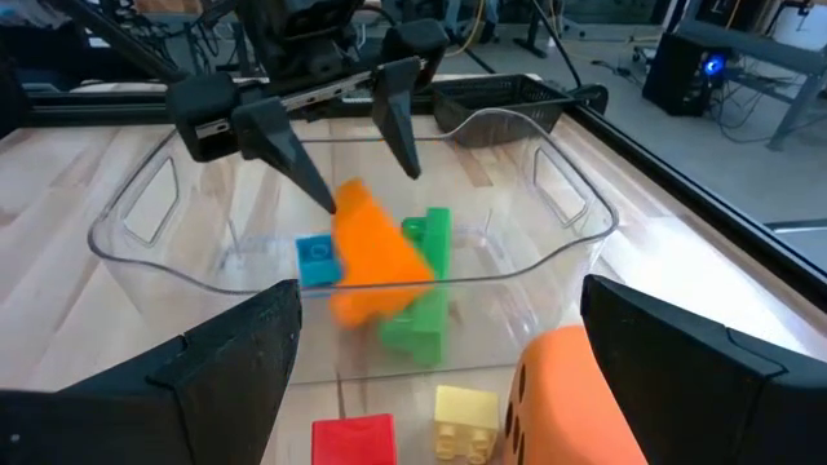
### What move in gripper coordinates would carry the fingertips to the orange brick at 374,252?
32 mm to the left, 45 mm down and 136 mm forward

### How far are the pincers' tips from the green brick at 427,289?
92 mm

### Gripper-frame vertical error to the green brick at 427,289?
41 mm down

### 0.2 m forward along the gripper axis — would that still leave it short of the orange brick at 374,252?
nope

